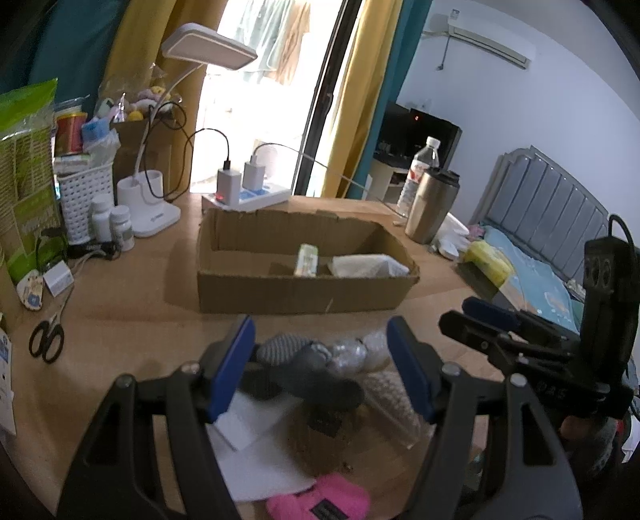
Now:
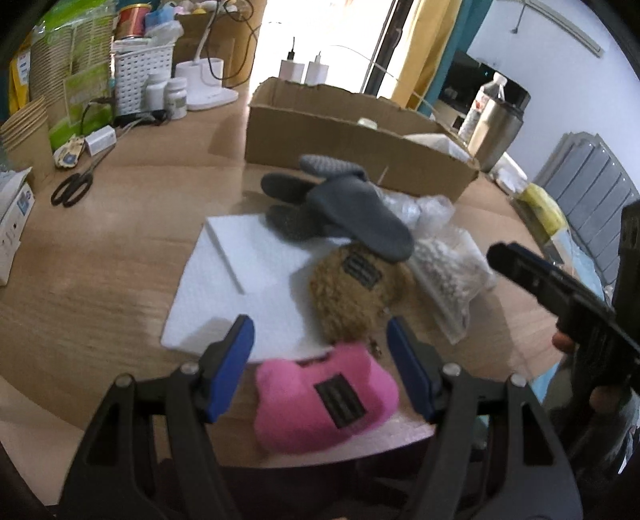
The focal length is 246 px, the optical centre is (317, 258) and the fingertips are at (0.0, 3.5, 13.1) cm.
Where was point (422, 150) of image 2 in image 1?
[362, 282]
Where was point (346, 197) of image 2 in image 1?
[301, 378]
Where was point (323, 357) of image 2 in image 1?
[310, 488]
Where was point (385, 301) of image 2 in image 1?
[347, 438]
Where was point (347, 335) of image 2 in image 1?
[323, 471]
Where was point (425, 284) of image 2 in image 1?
[378, 408]
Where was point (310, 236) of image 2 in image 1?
[277, 394]
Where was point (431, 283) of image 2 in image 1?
[384, 407]
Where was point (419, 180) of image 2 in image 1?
[363, 299]
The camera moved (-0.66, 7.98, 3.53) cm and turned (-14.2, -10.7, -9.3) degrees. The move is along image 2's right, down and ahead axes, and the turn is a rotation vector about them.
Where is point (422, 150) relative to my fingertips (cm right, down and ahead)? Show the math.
Match in image 1: (362, 282)
Lens distortion: too large to triangulate
Depth by eye ≈ 21.1 cm
Right of the camera ≈ 10.3 cm
Down from the camera ≈ -10.7 cm
Offset = (right, down, depth) − fingertips = (10.3, -10.7, 21.1) − (0.0, 3.5, 13.1) = (10.3, -14.2, 8.0) cm
Between the fingers? no
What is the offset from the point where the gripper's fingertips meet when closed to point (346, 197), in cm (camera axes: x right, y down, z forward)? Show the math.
Match in image 1: (301, 378)
Lens distortion: too large to triangulate
Depth by eye ≈ 14.4 cm
Right of the camera = (x − centre x) × depth / focal length = (346 − 317) × 14.4 / 246 = 1.7 cm
Down from the camera = (y − centre y) × depth / focal length = (197 − 258) × 14.4 / 246 = -3.6 cm
Offset = (right, down, depth) − fingertips = (1.7, -3.6, 14.4) − (0.0, 3.5, 13.1) = (1.7, -7.1, 1.3) cm
Between the fingers? no
